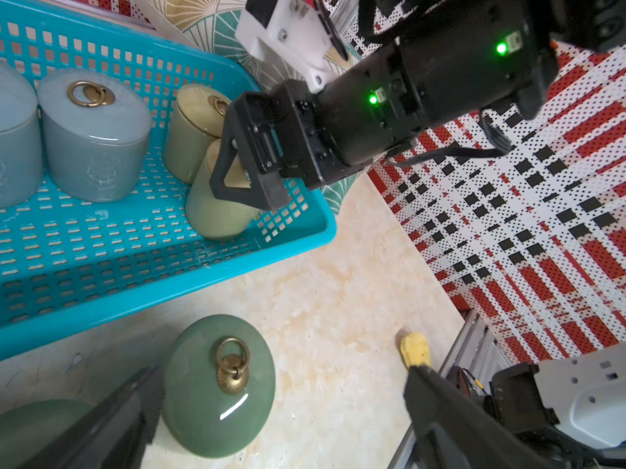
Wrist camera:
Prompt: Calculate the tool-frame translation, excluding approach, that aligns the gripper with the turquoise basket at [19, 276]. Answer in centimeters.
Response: Go 20.9 cm to the left and 3.6 cm down.

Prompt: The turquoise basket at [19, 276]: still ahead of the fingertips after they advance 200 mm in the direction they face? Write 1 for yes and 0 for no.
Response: 0

